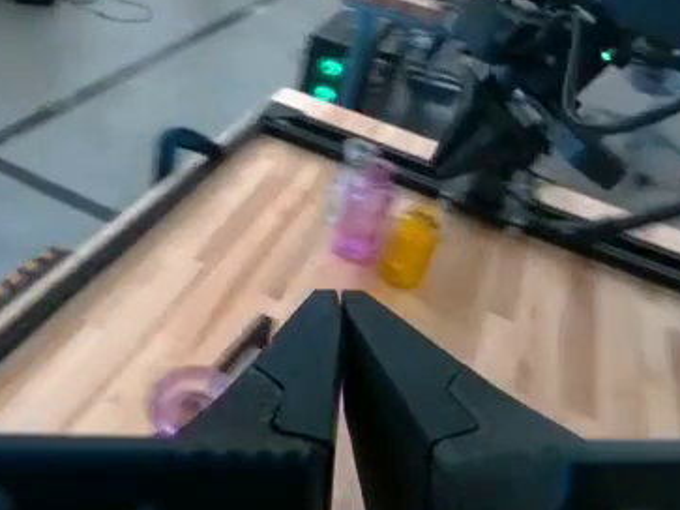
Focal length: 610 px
1. Estimate the actual length of the pink bottle @ 368,190. Give it in inches.
5.3 inches
2. How long is the yellow bottle @ 413,240, as best you can tell, in inches?
4.0 inches
3. width of the yellow bottle @ 413,240, in inches?
2.2 inches
4. How much distance lies between the yellow bottle @ 413,240 and the pink bottle @ 368,190, point to point, in inches?
3.2 inches
5. i need the depth for the pink bottle @ 368,190
Give it in inches.
28.7 inches
